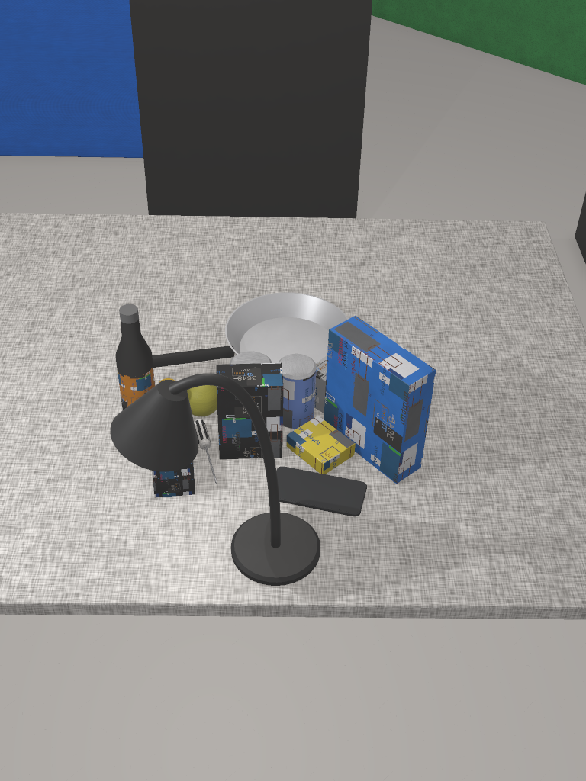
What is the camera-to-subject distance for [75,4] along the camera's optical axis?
3290mm

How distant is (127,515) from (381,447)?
0.422m

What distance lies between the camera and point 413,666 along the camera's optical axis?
80.97 inches

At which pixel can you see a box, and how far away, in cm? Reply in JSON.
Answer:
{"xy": [378, 397], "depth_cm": 152.4}

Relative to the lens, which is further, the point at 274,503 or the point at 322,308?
the point at 322,308

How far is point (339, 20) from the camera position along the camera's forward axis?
2.779 meters

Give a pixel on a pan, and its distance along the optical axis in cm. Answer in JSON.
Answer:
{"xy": [271, 329], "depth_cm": 188.5}

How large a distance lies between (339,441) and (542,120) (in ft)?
9.206

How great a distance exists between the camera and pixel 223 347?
69.84 inches

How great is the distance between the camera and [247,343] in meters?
1.852

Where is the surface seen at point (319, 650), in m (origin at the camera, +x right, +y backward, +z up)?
(0.057, -2.081, -0.559)

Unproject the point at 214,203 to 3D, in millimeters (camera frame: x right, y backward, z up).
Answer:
(-259, -3176, 614)

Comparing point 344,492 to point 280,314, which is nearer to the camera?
point 344,492

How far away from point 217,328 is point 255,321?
0.077 metres

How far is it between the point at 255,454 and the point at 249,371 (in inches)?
6.12

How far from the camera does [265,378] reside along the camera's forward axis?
1.537 metres

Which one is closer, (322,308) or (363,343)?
(363,343)

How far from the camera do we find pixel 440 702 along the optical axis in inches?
78.60

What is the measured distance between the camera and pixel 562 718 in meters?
1.975
